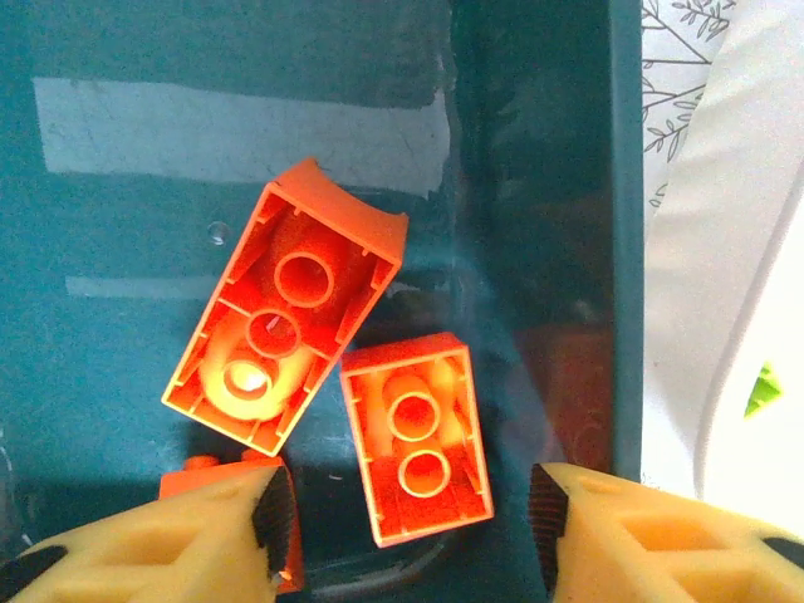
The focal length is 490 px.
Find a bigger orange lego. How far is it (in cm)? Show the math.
Location: (287, 337)
Endpoints: (226, 433), (350, 194)
Size in the image = √((350 - 226)² + (433 - 194)²) = 269 px
Physical size ≈ 6.8 cm
Distance = focal length × physical size / size in the image = 490 × 6.8 / 269 = 12.4 cm
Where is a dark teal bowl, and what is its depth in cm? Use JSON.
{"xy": [540, 151], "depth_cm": 10.5}
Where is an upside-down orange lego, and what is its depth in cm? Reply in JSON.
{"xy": [417, 437], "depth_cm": 12.6}
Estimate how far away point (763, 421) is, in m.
0.164
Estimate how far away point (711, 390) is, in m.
0.095
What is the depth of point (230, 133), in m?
0.130
